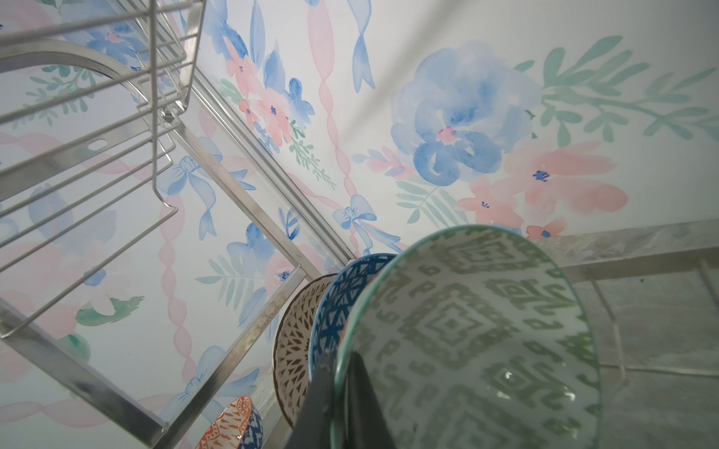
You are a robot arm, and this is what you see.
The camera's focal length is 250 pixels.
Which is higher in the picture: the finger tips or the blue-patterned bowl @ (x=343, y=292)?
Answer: the blue-patterned bowl @ (x=343, y=292)
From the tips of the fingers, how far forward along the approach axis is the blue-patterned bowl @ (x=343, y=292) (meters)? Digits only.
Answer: 0.055
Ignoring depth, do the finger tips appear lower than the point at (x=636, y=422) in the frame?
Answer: no
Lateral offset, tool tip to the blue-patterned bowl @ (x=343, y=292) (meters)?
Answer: right by 0.003
